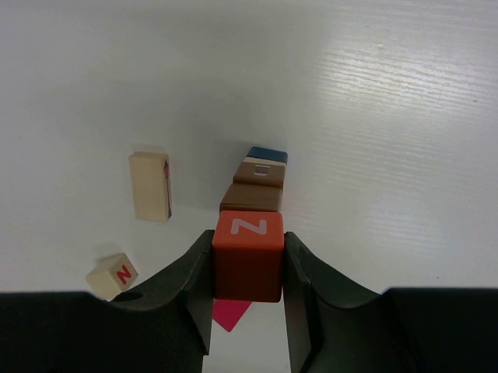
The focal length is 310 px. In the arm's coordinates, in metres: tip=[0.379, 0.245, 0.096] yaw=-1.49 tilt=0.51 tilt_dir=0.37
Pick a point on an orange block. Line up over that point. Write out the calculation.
Orange block: pixel (247, 241)
Spot straight below the gripper: (248, 234)
Gap right in the picture ≈ 0.004 m
Gap up in the picture ≈ 0.011 m, ignoring height (the point only appears below the landing spot because of the viewpoint)
Picture right, in the arm's axes = (cos(yaw), sin(yaw)) = (cos(-1.49), sin(-1.49)) = (0.081, -0.997)
Picture up, in the arm's axes = (-sin(yaw), cos(yaw)) = (0.997, 0.081)
Move = gap right · picture right + gap up · picture up = 0.004 · (0.081, -0.997) + 0.011 · (0.997, 0.081) = (0.011, -0.003) m
Goal = tip + move = (0.379, 0.245) + (0.011, -0.003) = (0.390, 0.242) m
Distance to move = √(0.011² + (-0.003)²) = 0.011 m
Lined up before the move (within 0.02 m)? 0.011 < 0.02, so yes
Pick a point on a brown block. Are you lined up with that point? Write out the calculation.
Brown block: pixel (243, 197)
Spot straight below the gripper: (248, 234)
Gap right in the picture ≈ -0.006 m
Gap up in the picture ≈ 0.013 m
Picture right, in the arm's axes = (cos(yaw), sin(yaw)) = (cos(-1.49), sin(-1.49)) = (0.081, -0.997)
Picture up, in the arm's axes = (-sin(yaw), cos(yaw)) = (0.997, 0.081)
Move = gap right · picture right + gap up · picture up = -0.006 · (0.081, -0.997) + 0.013 · (0.997, 0.081) = (0.012, 0.007) m
Goal = tip + move = (0.379, 0.245) + (0.012, 0.007) = (0.391, 0.252) m
Distance to move = √(0.012² + 0.007²) = 0.014 m
Lined up (within 0.02 m)? 0.014 < 0.02, so yes
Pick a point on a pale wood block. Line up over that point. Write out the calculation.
Pale wood block: pixel (149, 167)
Spot straight below the gripper: (248, 234)
Gap right in the picture ≈ -0.100 m
Gap up in the picture ≈ 0.000 m
Picture right, in the arm's axes = (cos(yaw), sin(yaw)) = (cos(-1.49), sin(-1.49)) = (0.081, -0.997)
Picture up, in the arm's axes = (-sin(yaw), cos(yaw)) = (0.997, 0.081)
Move = gap right · picture right + gap up · picture up = -0.100 · (0.081, -0.997) + 0.000 · (0.997, 0.081) = (-0.008, 0.100) m
Goal = tip + move = (0.379, 0.245) + (-0.008, 0.100) = (0.371, 0.345) m
Distance to move = √((-0.008)² + 0.100²) = 0.100 m
Lined up before the move (within 0.02 m)? 0.100 ≥ 0.02, so no
